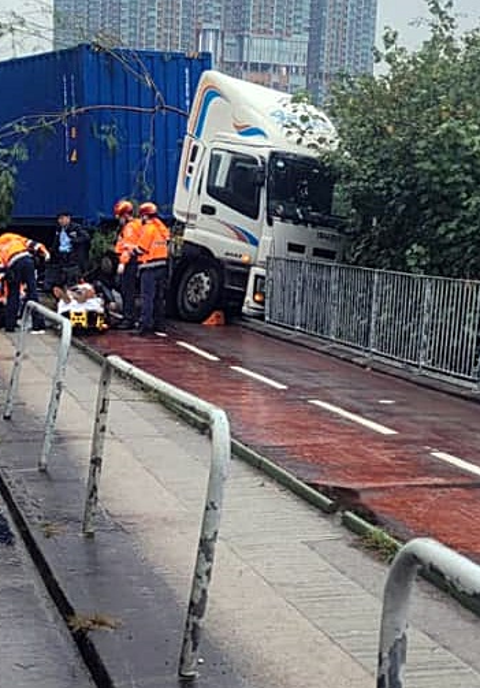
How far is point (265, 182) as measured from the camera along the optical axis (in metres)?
19.5

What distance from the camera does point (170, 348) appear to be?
17.1 meters

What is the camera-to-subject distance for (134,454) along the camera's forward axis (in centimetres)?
974

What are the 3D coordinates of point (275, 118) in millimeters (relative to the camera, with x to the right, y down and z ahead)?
(553, -3510, 19867)

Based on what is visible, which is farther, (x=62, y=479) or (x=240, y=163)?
(x=240, y=163)

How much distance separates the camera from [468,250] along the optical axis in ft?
49.6

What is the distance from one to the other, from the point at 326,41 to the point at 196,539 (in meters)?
37.9

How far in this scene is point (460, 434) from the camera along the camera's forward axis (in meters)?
11.3

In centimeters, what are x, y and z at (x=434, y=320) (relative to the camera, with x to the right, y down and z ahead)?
(227, -27, 1500)

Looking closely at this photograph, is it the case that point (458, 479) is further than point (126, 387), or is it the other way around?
point (126, 387)

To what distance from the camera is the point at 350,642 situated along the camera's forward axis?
5.44 meters

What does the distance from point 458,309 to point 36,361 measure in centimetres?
513

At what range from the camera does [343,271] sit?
17759 mm

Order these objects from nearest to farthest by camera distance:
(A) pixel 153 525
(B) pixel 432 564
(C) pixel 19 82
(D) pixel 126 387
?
(B) pixel 432 564 → (A) pixel 153 525 → (D) pixel 126 387 → (C) pixel 19 82

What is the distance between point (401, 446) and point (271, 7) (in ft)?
110

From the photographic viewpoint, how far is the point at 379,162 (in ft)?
57.5

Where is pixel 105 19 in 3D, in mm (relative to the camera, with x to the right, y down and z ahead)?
(-2457, -5942, 23372)

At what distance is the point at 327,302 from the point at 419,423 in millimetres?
6620

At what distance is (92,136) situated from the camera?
2147 centimetres

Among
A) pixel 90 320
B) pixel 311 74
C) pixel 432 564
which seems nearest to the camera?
pixel 432 564

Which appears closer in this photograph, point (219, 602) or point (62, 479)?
point (219, 602)

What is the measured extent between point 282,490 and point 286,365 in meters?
7.37

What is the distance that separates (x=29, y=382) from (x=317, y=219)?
7.46 metres
